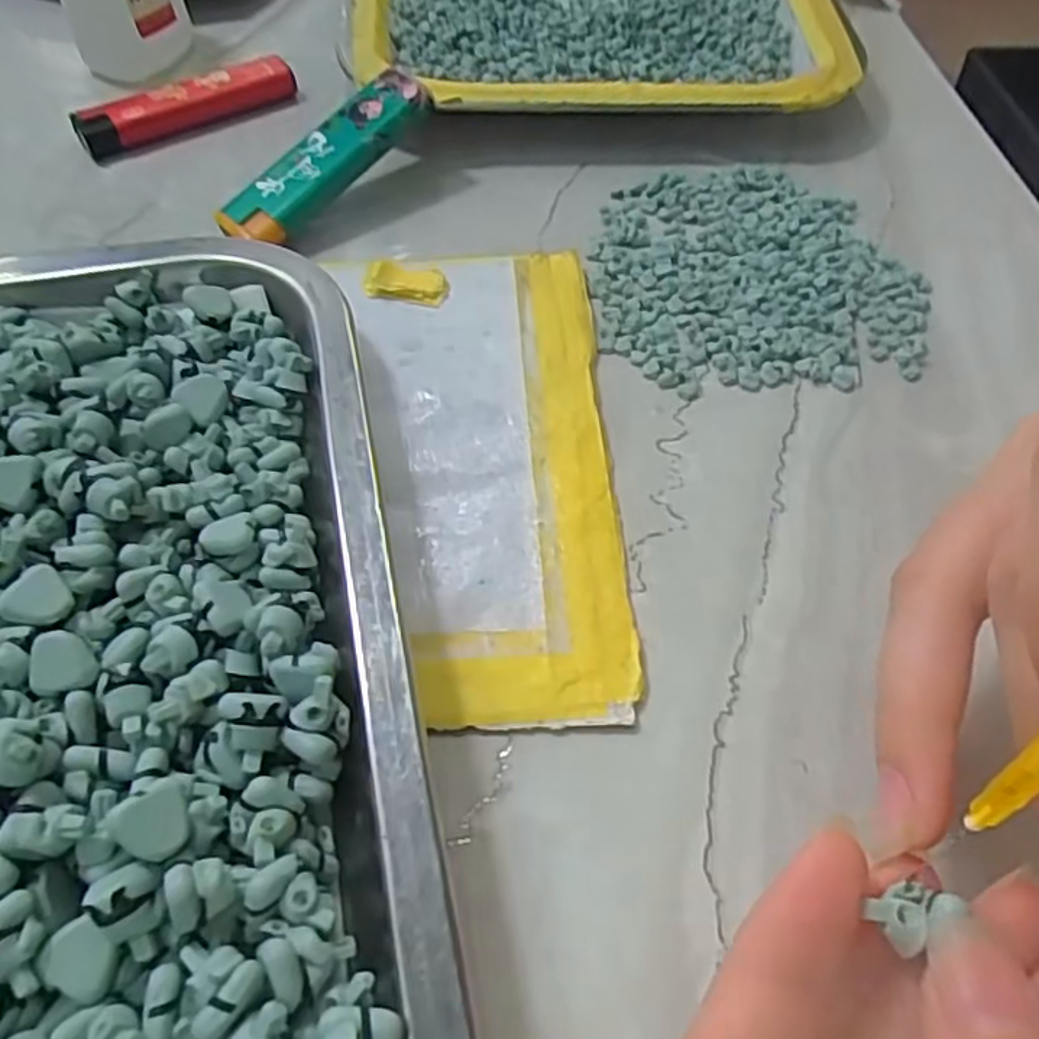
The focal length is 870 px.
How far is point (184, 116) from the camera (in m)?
0.310
